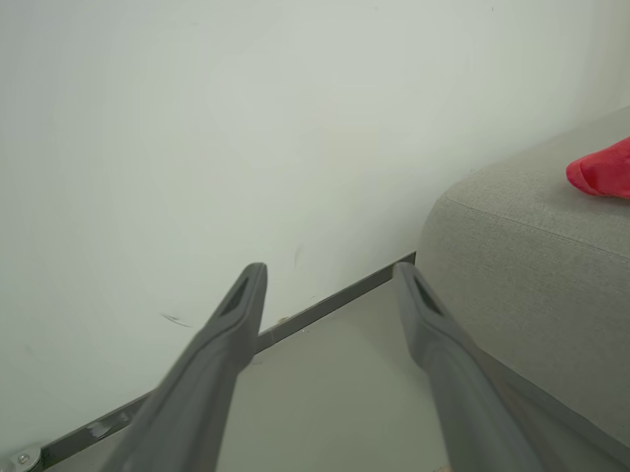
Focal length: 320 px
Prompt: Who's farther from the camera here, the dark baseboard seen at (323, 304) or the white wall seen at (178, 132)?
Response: Between the white wall seen at (178, 132) and the dark baseboard seen at (323, 304), the one that lies farther from the camera is the dark baseboard.

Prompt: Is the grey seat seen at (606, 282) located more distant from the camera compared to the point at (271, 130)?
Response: no

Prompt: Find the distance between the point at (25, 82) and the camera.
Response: From the viewpoint of this photo, the point at (25, 82) is 41.1 centimeters away.

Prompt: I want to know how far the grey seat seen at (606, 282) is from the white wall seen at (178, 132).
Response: The straight-line distance between the grey seat seen at (606, 282) and the white wall seen at (178, 132) is 61.0 centimeters.

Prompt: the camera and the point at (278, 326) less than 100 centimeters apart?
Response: yes

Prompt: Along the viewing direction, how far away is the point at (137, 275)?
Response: The point at (137, 275) appears at a camera distance of 57.0 centimeters.

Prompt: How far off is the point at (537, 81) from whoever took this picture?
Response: Seen from the camera, the point at (537, 81) lies at a depth of 94.0 centimeters.

